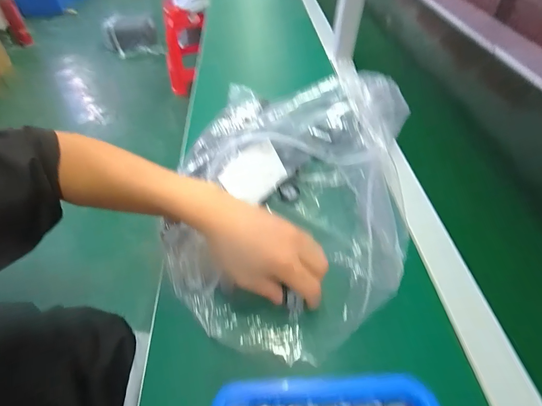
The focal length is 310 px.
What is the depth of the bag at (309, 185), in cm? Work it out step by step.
Edge pixels: (313, 83), (313, 366)
True size: about 31.6 cm
Size in the image = 366 - 83 = 283 px
Distance from the camera = focal length * true size / size in the image = 310 * 31.6 / 283 = 34.6 cm
